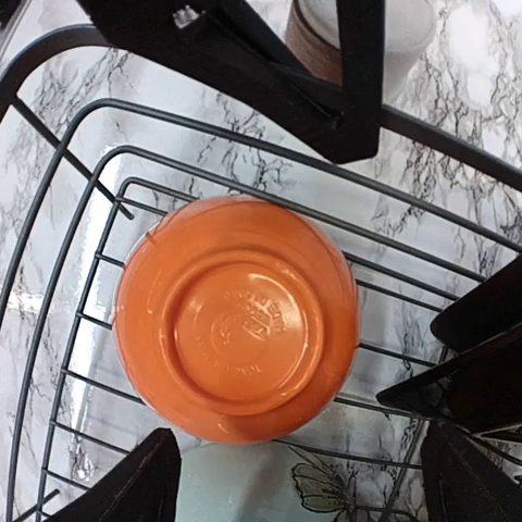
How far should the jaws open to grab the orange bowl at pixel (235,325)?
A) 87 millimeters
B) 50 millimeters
A
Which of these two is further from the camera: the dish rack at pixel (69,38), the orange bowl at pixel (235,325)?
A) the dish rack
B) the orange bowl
B
